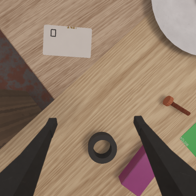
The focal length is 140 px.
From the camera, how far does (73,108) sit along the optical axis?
0.247 metres

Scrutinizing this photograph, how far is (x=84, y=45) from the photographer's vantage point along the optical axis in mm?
248

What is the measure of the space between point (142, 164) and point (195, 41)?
0.787 feet

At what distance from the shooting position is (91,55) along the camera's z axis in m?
0.250

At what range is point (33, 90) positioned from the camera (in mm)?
1158

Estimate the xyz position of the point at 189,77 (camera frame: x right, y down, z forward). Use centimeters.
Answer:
(17.7, -3.9, 26.4)

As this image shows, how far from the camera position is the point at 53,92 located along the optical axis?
0.246m

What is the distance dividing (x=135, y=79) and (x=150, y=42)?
0.075 metres

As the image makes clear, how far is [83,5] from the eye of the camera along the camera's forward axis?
0.247 meters

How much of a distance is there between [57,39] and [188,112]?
10.70 inches

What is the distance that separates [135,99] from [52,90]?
0.505 feet

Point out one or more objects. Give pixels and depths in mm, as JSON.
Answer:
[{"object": "card", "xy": [67, 41], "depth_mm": 245}, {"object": "block", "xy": [137, 173], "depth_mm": 234}, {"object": "plate", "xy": [194, 25], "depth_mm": 258}, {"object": "bolt", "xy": [170, 101], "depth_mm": 242}]

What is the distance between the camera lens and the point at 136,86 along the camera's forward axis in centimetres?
25.6

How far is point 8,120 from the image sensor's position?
0.679m

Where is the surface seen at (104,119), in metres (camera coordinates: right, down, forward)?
(0.012, 0.040, 0.252)

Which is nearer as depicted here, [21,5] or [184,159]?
[21,5]
